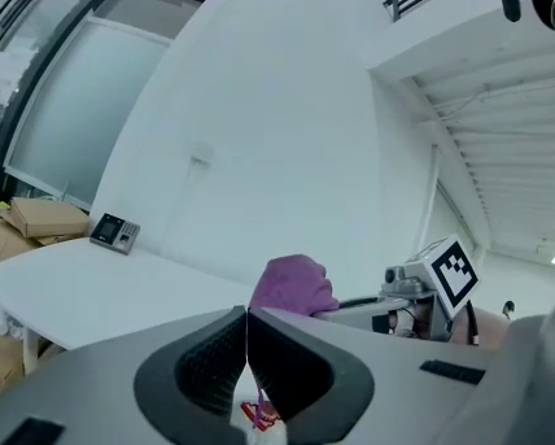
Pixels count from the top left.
Input: what is distance of the point at column 349, row 197 to the camera
1) 35.6 cm
2) 227.6 cm
3) 122.6 cm
4) 66.0 cm
Output: 3)
Input: what is distance of the point at column 302, row 261 to the camera
1) 41.9 cm
2) 22.3 cm
Output: 2)
Input: what is distance of the point at column 166, row 104 to the camera
1) 108.4 cm
2) 69.6 cm
Output: 2)
Input: what is distance of the point at column 359, row 100 to the camera
1) 256.6 cm
2) 175.4 cm
3) 119.9 cm
4) 81.9 cm
Output: 3)
Input: what is distance of the point at column 322, row 228 to the camera
1) 39.2 cm
2) 197.0 cm
3) 67.1 cm
4) 115.0 cm
Output: 4)
Input: what is distance of the point at column 171, row 241 to the camera
1) 47.5 cm
2) 28.4 cm
3) 17.0 cm
4) 79.3 cm
Output: 4)
